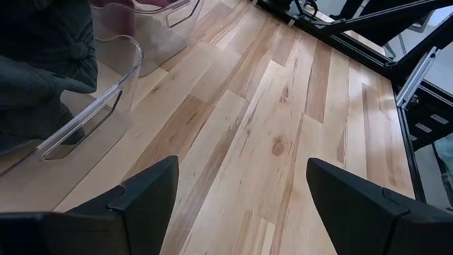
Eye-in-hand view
- How far to the side of the end effector does the cloth at (47, 57) lie?
- 17.5 cm to the left.
- Along the approach direction, how far is the cloth at (47, 57) past the fingertips?
- About 11.9 cm.
- In the wrist cam view, is the cloth at (47, 57) up or down from where the gripper points, and by how much?
- 4.6 cm up.
